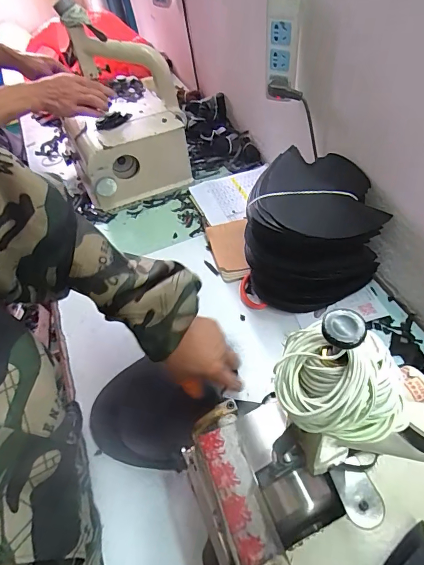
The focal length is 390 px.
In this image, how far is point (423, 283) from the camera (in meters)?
0.574

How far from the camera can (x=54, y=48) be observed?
1.243 meters

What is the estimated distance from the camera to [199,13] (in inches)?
37.59

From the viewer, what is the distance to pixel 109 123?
2.752 ft

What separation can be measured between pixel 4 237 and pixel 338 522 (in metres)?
0.386

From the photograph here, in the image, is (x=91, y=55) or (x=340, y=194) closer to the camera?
(x=340, y=194)

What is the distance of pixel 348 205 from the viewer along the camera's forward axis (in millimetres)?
552

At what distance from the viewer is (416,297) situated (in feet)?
1.976

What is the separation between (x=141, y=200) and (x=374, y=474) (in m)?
0.703

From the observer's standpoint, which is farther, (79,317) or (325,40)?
(79,317)

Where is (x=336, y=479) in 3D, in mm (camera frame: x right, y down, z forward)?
(116, 181, 350)

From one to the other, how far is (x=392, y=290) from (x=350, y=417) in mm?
516

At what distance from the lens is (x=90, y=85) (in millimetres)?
774

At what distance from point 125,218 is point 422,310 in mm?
611

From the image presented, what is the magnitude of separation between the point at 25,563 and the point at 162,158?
0.747 metres

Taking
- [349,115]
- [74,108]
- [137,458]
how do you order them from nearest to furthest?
1. [137,458]
2. [349,115]
3. [74,108]

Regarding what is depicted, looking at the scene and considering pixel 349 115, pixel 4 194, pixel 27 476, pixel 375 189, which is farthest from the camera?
pixel 349 115

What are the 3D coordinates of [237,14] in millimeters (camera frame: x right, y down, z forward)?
(62, -615, 870)

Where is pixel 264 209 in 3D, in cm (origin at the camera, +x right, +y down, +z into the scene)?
(7.7, -10.4, 54.2)

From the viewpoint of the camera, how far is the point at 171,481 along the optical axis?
1.650 feet

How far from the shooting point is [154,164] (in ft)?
2.859

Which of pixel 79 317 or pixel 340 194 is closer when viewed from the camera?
pixel 340 194

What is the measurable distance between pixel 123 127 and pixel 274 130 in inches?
22.52
